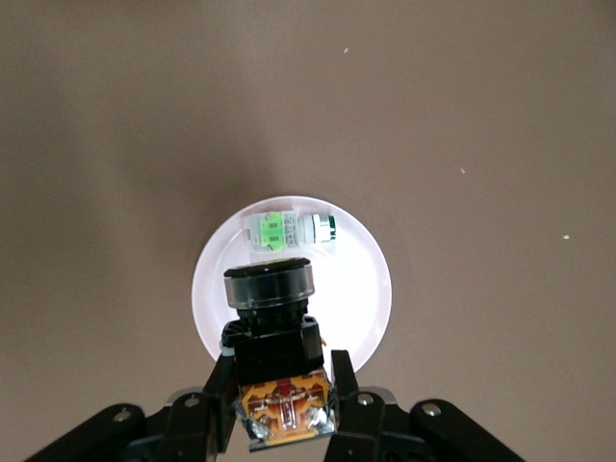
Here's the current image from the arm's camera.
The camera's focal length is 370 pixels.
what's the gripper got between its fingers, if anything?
it's holding a part with a round black top and a see-through orange body.
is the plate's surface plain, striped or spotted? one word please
plain
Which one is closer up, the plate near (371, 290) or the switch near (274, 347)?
The switch
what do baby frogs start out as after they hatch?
they usually start out as tadpoles.
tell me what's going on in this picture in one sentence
a black gripper holds a part with a black round end over a white plate, which has a small clear item with a green sticker on it, all on a brownish surface.
